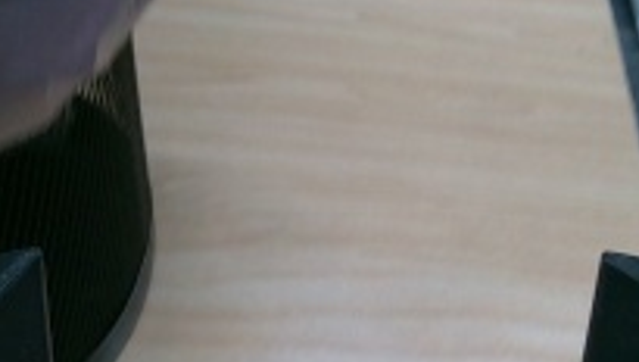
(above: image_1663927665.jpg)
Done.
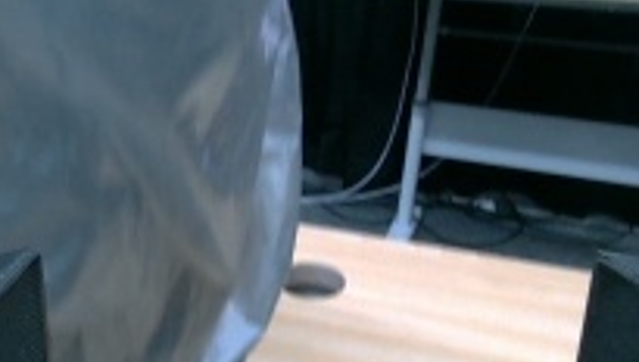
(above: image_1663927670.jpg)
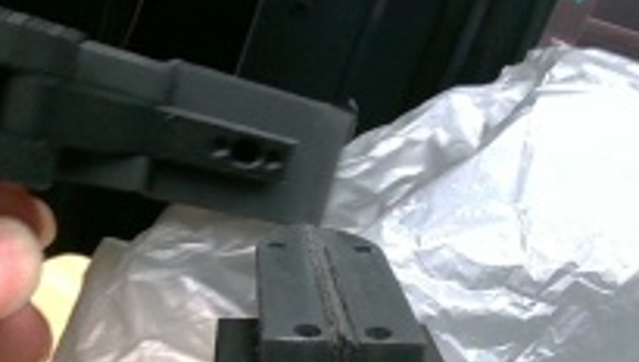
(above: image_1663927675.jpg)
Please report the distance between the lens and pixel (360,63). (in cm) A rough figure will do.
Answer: 156 centimetres.
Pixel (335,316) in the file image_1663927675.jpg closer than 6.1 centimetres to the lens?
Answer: No.
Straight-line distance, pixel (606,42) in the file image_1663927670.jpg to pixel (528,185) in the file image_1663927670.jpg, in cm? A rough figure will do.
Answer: 51 centimetres.
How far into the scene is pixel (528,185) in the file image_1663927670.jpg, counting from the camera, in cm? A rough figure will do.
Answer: 213 centimetres.
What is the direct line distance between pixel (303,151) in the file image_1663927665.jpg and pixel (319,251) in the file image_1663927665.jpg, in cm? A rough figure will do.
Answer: 5 centimetres.
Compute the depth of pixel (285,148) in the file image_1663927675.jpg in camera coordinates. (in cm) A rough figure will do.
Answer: 13 centimetres.
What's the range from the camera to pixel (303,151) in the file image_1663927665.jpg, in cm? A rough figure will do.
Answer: 27 centimetres.
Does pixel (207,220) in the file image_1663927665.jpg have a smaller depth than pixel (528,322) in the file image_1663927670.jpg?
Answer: Yes.
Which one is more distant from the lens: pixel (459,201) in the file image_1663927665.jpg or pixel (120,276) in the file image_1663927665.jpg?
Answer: Pixel (459,201) in the file image_1663927665.jpg.
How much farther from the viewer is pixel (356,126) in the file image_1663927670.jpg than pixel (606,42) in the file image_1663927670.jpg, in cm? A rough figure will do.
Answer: 36 centimetres.
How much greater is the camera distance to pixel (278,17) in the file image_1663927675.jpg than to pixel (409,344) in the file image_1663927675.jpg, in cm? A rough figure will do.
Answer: 148 centimetres.
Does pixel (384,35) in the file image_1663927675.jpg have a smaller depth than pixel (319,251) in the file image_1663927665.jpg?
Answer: No.
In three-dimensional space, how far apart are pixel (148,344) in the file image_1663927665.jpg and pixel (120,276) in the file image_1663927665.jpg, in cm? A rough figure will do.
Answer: 2 centimetres.
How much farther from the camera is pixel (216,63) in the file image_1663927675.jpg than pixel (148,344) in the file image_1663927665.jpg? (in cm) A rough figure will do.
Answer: 123 centimetres.
